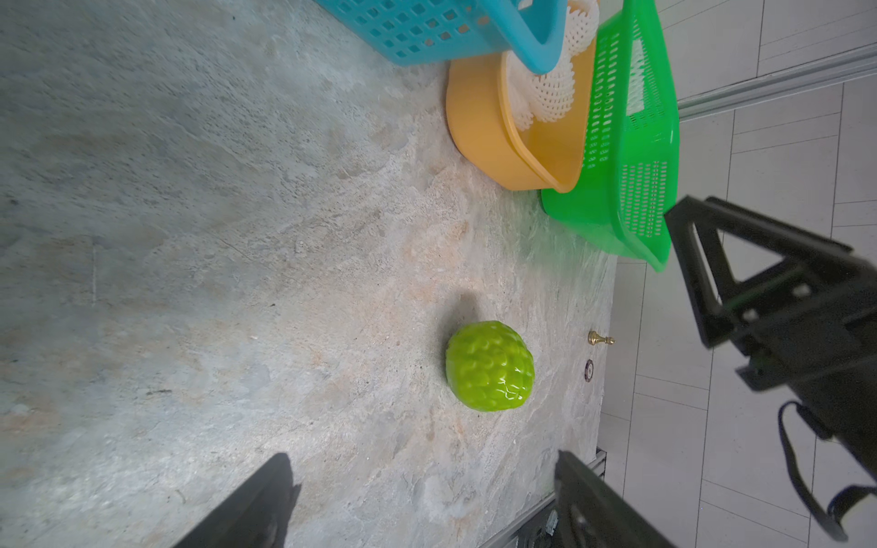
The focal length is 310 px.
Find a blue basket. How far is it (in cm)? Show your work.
Pixel: (418, 31)
Edges: (360, 36), (562, 36)
Size in the image = 562 - 360 = 202 px
Physical size ≈ 12.0 cm
Distance = focal length · physical size / size in the image = 310 · 12.0 / 202 = 18.4 cm
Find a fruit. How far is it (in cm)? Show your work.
Pixel: (488, 358)
Edges: (446, 371), (532, 361)
Size in the image = √((532 - 446)² + (371 - 361)²) = 87 px
Physical size ≈ 7.0 cm
Distance = focal length · physical size / size in the image = 310 · 7.0 / 87 = 24.9 cm
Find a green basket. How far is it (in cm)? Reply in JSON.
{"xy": [619, 200], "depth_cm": 30.5}
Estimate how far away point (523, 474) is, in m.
0.404
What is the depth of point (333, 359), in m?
0.200
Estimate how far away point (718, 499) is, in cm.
55.8
